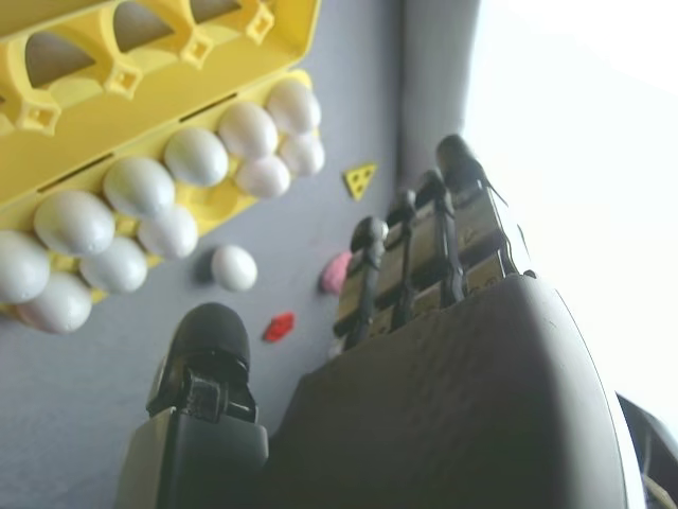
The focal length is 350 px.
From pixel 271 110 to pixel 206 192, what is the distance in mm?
91

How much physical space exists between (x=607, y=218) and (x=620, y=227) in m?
0.016

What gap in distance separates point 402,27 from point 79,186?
0.341m

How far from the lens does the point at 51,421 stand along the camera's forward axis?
329 mm

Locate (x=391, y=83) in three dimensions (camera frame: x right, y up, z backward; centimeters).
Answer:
(3.4, 22.1, -41.2)

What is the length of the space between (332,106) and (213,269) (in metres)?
0.213

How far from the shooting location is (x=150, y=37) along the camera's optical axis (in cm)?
21.5

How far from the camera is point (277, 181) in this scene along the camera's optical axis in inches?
11.71

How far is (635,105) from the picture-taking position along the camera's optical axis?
0.304m

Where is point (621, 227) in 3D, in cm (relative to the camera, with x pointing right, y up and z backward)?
(28.5, 4.7, -38.1)

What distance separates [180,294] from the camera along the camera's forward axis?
36.2 centimetres

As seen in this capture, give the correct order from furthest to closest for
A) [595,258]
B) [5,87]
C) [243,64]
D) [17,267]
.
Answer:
[595,258]
[243,64]
[17,267]
[5,87]

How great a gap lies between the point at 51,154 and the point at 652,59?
440mm

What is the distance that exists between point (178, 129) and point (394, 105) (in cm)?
28.2

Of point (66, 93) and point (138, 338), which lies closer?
point (66, 93)

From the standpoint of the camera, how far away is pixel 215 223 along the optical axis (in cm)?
31.0

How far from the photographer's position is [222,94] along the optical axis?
0.812ft

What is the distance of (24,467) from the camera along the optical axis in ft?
1.093

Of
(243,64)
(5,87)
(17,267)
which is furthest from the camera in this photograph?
(243,64)

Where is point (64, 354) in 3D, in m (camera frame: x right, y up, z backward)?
(-0.262, -0.074, -0.302)

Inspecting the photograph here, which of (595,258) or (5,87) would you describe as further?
(595,258)

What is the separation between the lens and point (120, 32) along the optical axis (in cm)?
20.2
